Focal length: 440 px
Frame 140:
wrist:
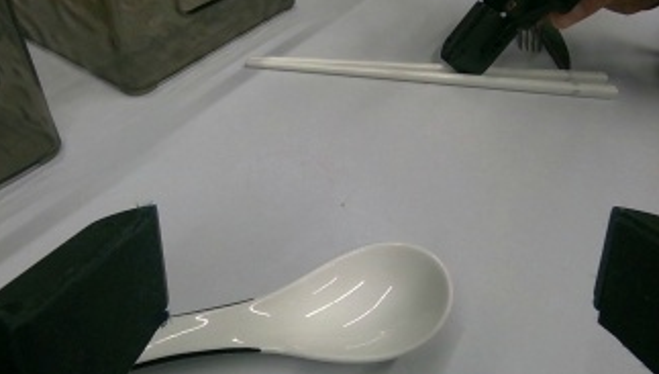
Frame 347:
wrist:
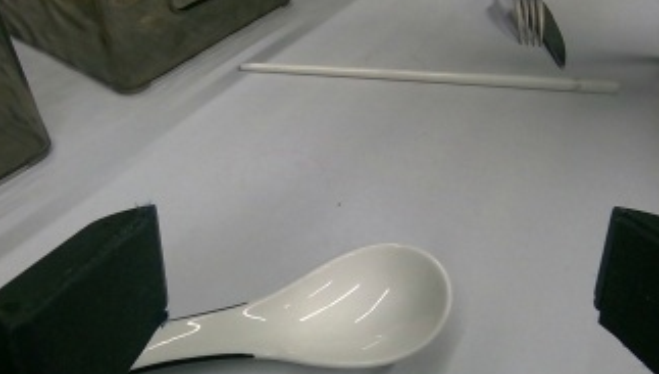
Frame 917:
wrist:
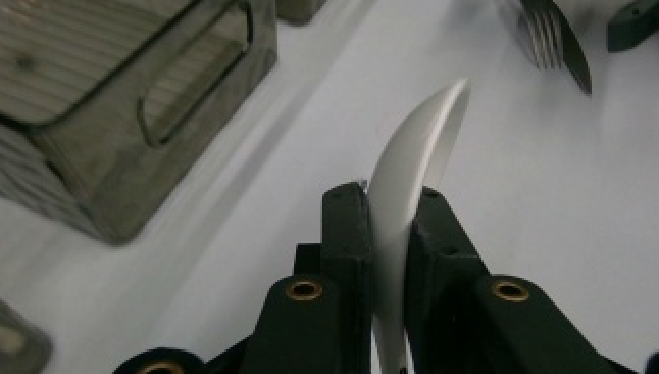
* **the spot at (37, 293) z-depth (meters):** 0.186
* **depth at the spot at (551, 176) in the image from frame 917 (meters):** 0.235
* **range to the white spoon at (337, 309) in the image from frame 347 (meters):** 0.163
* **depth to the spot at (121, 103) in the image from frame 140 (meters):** 0.230
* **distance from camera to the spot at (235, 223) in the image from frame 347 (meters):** 0.185
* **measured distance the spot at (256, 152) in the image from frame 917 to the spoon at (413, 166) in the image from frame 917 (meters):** 0.148
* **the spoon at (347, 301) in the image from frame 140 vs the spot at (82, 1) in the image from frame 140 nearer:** spoon at (347, 301) in the image from frame 140
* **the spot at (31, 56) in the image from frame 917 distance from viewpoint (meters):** 0.268
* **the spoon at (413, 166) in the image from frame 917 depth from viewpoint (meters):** 0.099
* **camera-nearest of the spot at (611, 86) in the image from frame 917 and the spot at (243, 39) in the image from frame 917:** spot at (243, 39) in the image from frame 917
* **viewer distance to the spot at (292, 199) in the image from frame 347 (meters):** 0.197
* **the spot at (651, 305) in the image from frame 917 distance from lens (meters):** 0.194
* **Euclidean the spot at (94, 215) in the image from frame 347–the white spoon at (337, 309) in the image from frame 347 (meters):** 0.104
